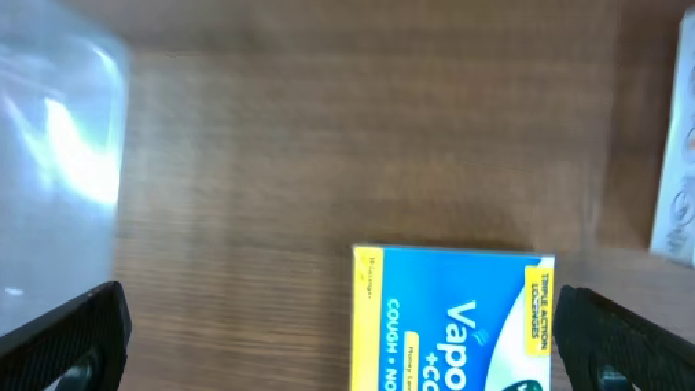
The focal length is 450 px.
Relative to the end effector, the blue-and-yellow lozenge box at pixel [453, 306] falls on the right.
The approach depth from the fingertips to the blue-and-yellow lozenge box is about 63 millimeters.
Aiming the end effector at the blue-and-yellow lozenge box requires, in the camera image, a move down.
